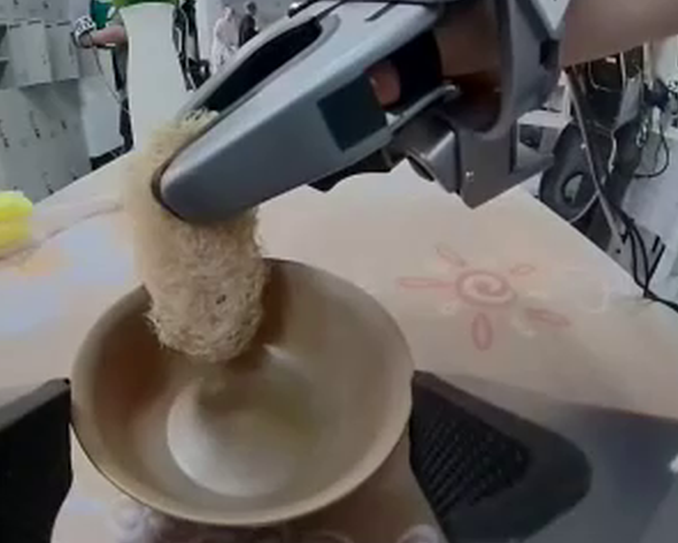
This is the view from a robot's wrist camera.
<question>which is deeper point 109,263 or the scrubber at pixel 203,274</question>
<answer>point 109,263</answer>
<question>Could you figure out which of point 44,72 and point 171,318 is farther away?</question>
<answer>point 44,72</answer>
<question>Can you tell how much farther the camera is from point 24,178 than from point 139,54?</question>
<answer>48.1 inches</answer>
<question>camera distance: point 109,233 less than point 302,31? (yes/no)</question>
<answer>no</answer>
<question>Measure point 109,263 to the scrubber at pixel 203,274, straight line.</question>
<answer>6.5 inches</answer>
